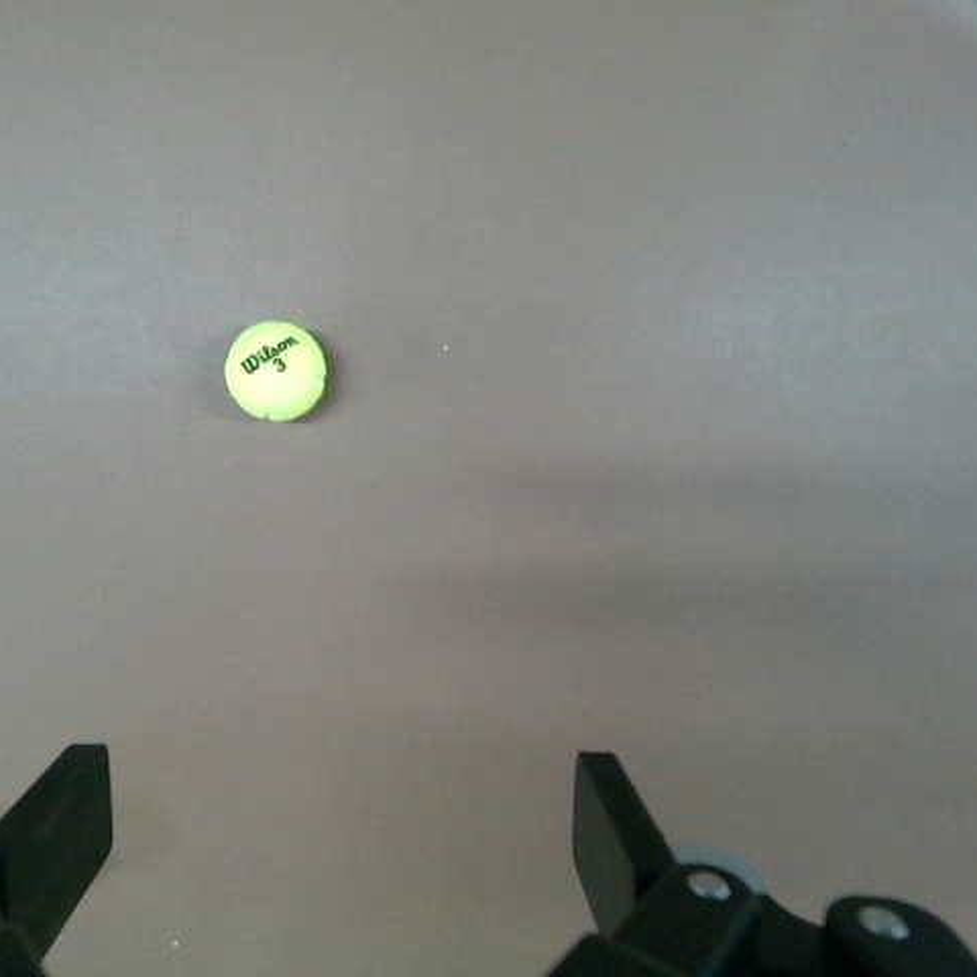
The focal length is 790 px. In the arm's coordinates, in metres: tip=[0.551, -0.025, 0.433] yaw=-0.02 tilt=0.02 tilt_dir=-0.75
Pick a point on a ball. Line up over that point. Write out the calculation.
Ball: pixel (275, 367)
Where the gripper would land: (370, 519)
Gap right in the image ≈ -0.059 m
Gap up in the image ≈ 0.112 m
Image right, in the arm's axes = (cos(yaw), sin(yaw)) = (cos(-0.02), sin(-0.02)) = (1.000, -0.020)
Image up, in the arm's axes = (-sin(yaw), cos(yaw)) = (0.020, 1.000)
Move = gap right × image right + gap up × image up = -0.059 × (1.000, -0.020) + 0.112 × (0.020, 1.000) = (-0.057, 0.113) m
New position = tip + move = (0.551, -0.025) + (-0.057, 0.113) = (0.494, 0.088) m
Distance to move = √((-0.057)² + 0.113²) = 0.127 m
Lined up before moving (within 0.02 m)? 0.127 ≥ 0.02, so no
